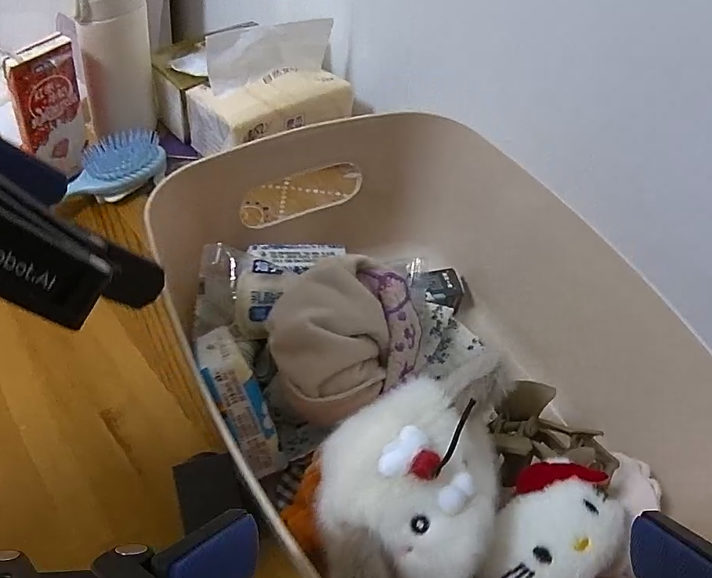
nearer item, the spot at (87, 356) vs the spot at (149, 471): the spot at (149, 471)
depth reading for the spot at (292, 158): 33.6 cm
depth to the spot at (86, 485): 29.9 cm
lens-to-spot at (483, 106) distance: 42.2 cm
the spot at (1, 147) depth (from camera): 20.9 cm
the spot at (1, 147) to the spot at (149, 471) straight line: 19.2 cm
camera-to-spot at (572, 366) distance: 32.3 cm
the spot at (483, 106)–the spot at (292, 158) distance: 16.8 cm
